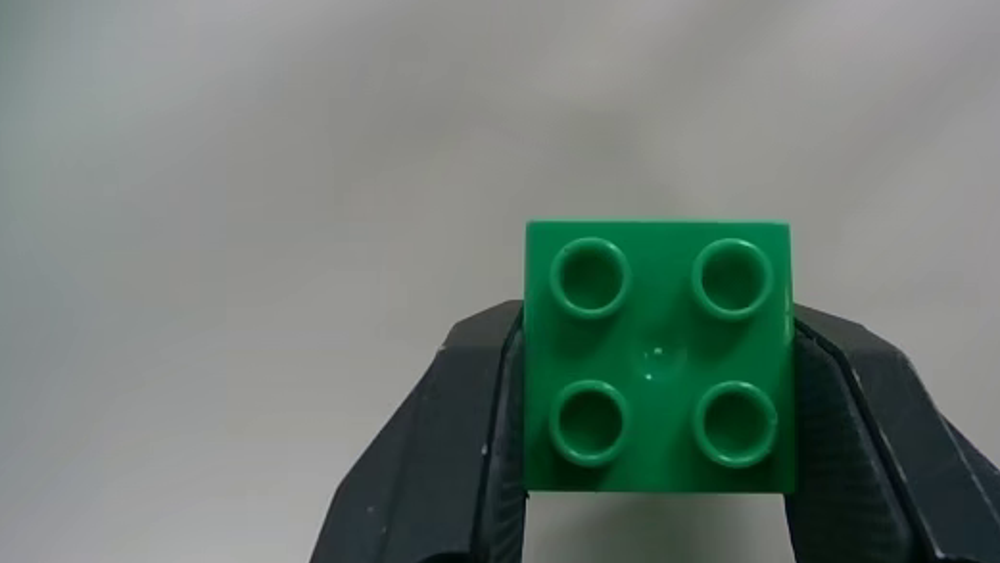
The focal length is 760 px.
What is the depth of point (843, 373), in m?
0.08
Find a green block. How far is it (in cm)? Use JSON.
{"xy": [657, 354], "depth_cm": 8.6}
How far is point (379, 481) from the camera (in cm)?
6.6
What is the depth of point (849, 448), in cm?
7.2
